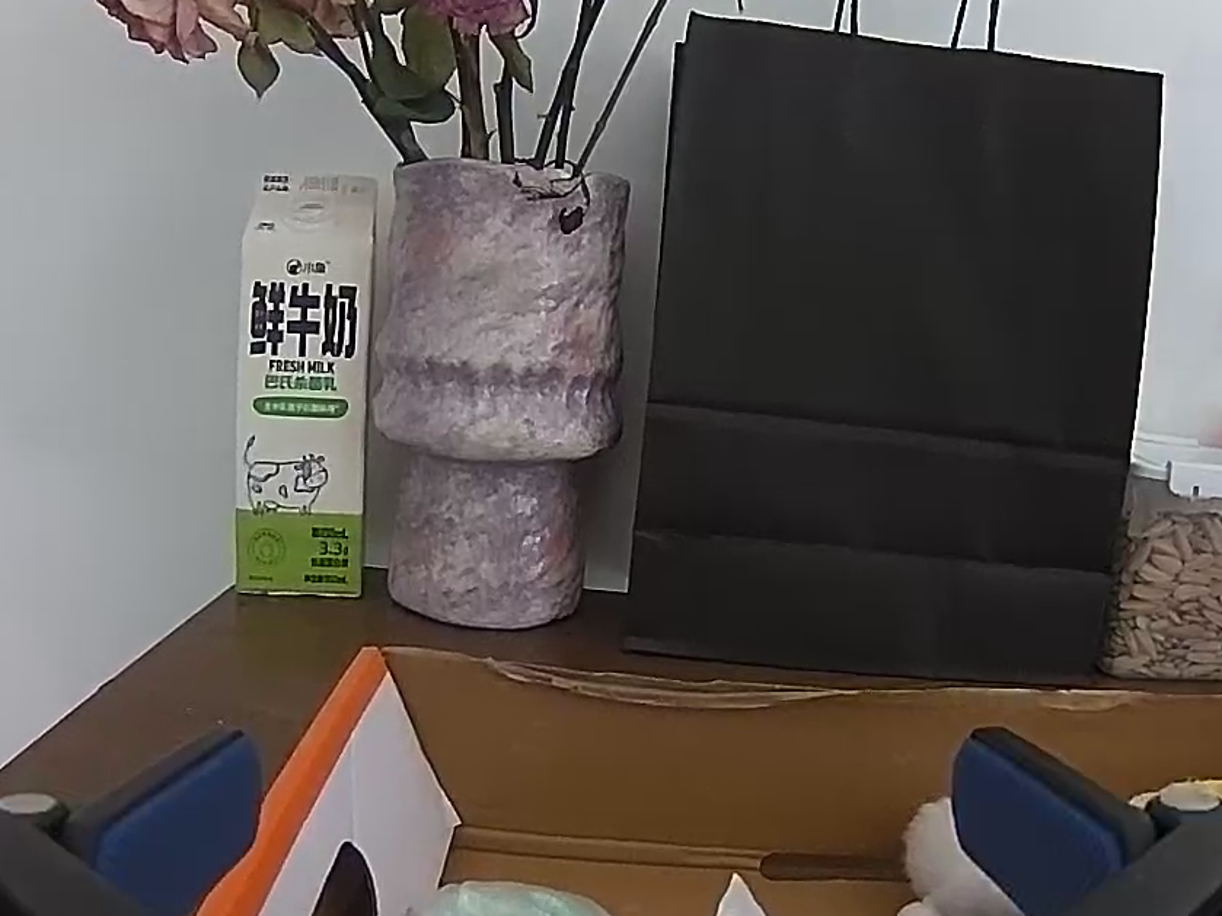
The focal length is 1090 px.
Prompt: How big is the milk carton at (306, 233) along its longest side?
Response: 23.1 cm

Prompt: Does the milk carton at (306, 233) measure less than 4 cm from side to side?
Response: No

Prompt: How distant is the black paper bag at (905, 259) from the milk carton at (306, 233)?
Response: 31.3 cm

